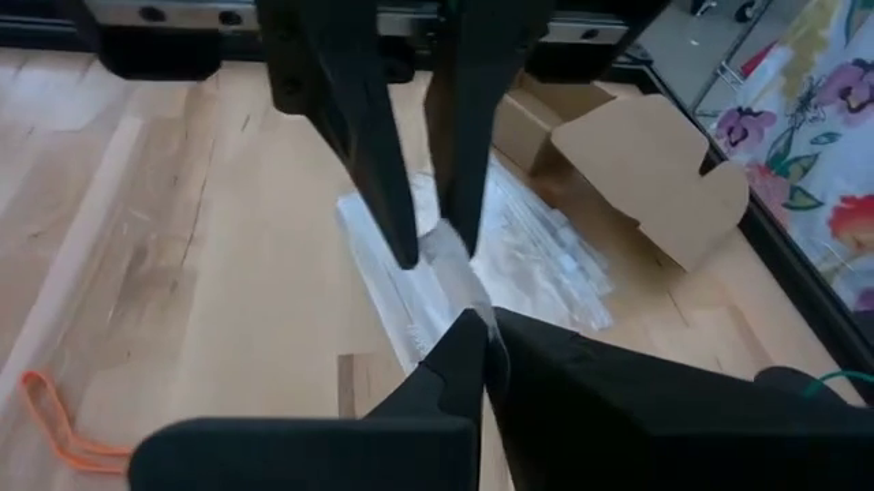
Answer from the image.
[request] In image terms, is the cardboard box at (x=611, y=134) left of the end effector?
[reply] no
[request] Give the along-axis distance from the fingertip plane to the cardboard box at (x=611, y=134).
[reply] 11.5 in
